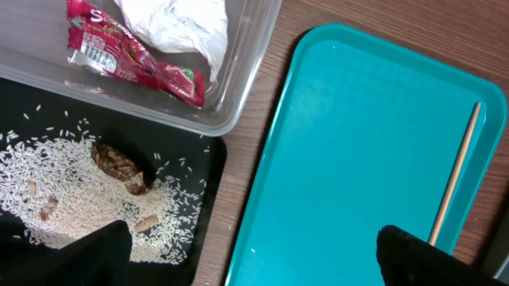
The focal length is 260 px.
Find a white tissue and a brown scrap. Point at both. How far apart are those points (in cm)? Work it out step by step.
White tissue: at (180, 26), depth ≈ 24.0 cm
Brown scrap: at (141, 226), depth ≈ 29.4 cm
Offset in the image plane ≈ 21.4 cm
Depth offset = 29.4 - 24.0 = 5.4 cm
Total distance = √(offset in the image plane² + depth offset²) = √(21.4² + 5.4²) = 22.1 cm
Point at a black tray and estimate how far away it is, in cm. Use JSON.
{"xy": [141, 137], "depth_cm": 27.9}
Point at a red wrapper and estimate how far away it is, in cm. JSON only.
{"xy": [114, 55], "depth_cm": 24.3}
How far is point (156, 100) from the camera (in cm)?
26.0
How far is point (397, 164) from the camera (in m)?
0.34
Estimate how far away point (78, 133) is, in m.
0.27
